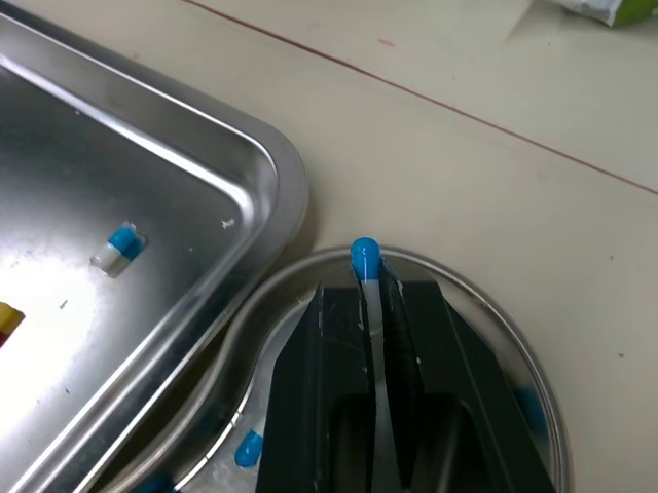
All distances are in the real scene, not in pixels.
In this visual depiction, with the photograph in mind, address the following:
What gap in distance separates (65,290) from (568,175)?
22.7cm

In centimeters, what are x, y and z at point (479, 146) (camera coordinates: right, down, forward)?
(7.3, -4.9, 19.5)

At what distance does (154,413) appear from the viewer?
0.391 ft

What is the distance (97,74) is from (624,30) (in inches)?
11.95

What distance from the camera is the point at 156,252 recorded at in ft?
0.566

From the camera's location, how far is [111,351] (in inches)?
5.95

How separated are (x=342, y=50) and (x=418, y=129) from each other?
0.078 m

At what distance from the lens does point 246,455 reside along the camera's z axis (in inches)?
5.00

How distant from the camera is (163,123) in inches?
7.77

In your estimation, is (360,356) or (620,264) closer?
(360,356)

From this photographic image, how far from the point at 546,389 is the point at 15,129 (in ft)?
0.904

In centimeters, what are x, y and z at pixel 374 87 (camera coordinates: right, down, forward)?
(2.5, -8.7, 22.0)

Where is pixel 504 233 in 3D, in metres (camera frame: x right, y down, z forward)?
(0.073, -0.006, 0.168)

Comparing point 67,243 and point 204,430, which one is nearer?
point 204,430

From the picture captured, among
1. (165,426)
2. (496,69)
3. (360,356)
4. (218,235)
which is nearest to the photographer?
(360,356)

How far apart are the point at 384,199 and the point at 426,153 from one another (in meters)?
0.036

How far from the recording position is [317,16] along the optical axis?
0.844 ft

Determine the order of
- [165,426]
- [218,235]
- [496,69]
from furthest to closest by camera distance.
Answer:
[496,69], [218,235], [165,426]

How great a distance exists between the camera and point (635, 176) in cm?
18.3

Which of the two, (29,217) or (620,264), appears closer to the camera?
(620,264)

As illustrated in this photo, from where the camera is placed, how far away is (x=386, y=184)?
0.602 ft

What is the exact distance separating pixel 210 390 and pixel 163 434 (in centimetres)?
1.8

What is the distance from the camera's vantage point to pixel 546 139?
7.72 inches
